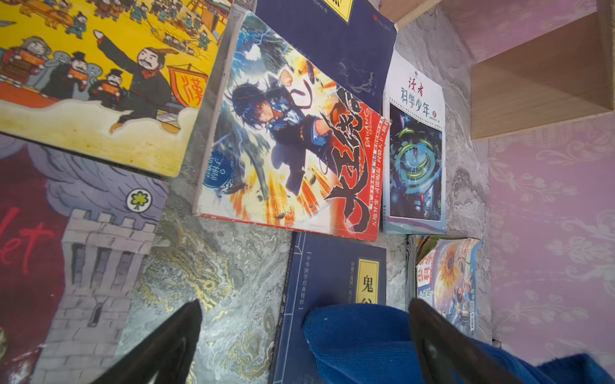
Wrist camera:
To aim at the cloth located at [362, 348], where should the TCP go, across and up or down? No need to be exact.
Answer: 4 cm to the right, then 8 cm down.
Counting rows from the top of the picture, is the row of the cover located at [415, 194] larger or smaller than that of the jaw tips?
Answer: Smaller.
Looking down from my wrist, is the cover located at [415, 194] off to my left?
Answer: Nope.
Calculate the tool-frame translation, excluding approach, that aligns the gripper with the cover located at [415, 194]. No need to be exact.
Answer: 18 cm to the right, then 7 cm down.
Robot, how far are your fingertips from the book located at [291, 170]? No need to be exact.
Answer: About 12 cm.
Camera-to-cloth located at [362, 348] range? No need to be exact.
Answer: About 16 cm.
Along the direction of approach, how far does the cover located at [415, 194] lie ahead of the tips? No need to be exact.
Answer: About 24 cm.
